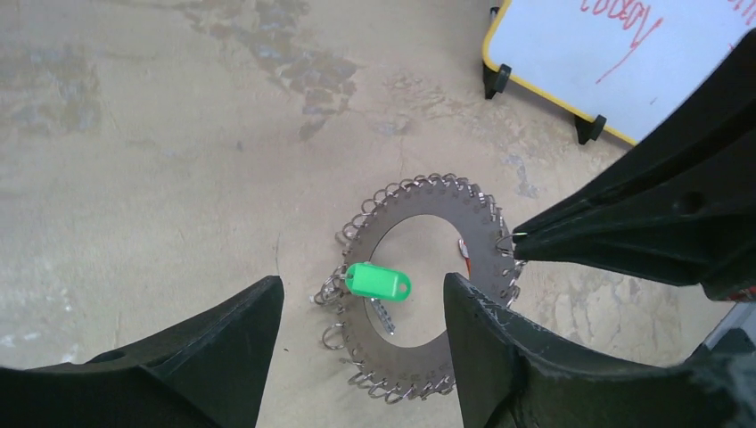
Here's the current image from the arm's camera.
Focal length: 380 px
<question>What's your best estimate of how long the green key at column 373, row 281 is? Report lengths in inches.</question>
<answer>2</answer>
